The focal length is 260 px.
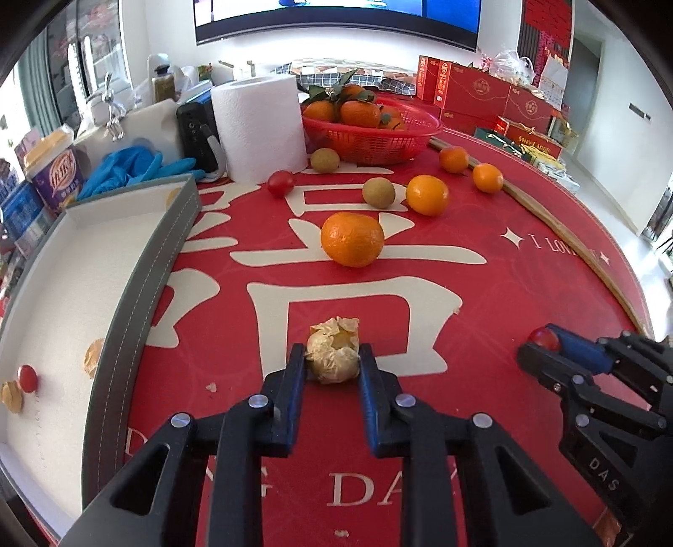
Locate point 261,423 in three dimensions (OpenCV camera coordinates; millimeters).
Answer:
(-21, 42, 70)

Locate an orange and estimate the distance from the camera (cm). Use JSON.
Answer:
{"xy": [427, 195], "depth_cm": 18.1}

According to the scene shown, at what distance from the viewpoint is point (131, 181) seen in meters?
0.191

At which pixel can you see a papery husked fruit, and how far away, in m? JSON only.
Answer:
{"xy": [334, 354], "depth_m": 0.107}

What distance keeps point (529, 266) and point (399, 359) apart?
0.495 ft

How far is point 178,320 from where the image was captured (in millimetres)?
140

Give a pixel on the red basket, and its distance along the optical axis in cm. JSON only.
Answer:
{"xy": [369, 139], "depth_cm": 20.8}

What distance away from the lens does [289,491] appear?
0.089 m

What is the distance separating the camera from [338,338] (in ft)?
0.362

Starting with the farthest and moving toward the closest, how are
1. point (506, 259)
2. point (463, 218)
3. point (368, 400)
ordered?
point (463, 218)
point (506, 259)
point (368, 400)

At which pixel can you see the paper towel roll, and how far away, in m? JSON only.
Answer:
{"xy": [258, 126], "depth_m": 0.183}

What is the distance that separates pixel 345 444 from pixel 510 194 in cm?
30.6

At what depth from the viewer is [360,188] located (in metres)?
0.223

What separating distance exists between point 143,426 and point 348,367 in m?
0.119

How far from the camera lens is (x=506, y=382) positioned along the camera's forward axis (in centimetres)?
11.8

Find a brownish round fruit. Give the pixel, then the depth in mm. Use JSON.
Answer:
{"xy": [379, 192], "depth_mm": 189}

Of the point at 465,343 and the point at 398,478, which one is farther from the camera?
the point at 465,343

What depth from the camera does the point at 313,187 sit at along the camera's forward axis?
8.80 inches

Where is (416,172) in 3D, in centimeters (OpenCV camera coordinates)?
(9.3, -12.4, 24.8)

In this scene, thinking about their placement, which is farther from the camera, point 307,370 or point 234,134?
point 234,134

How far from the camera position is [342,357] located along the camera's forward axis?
10.6cm

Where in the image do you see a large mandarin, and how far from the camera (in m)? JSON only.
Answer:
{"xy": [353, 238], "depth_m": 0.143}

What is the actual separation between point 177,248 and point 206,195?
0.266 ft
